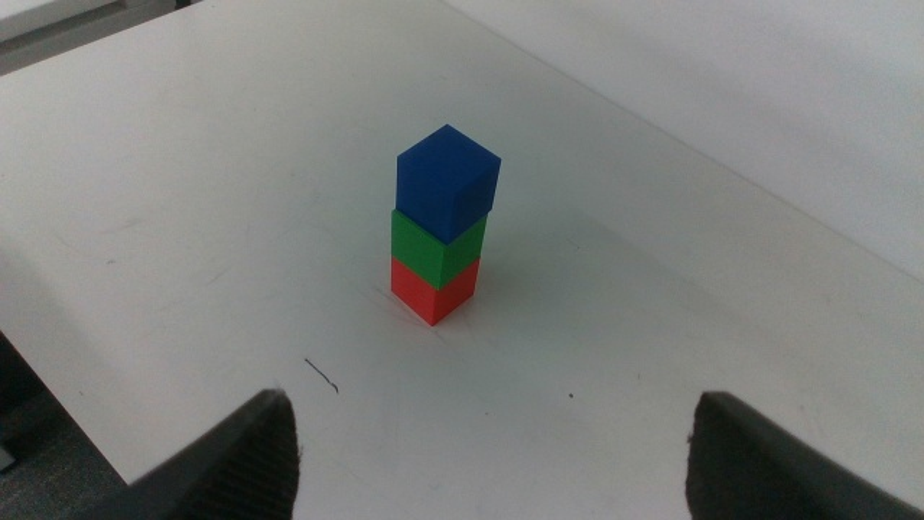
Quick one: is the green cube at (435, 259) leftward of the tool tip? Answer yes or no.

Yes

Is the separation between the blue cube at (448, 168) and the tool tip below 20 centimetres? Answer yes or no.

No

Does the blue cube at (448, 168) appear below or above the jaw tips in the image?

Above

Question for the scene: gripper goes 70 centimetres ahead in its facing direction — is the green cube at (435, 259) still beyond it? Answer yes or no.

No

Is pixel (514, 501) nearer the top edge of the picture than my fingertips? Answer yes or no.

No

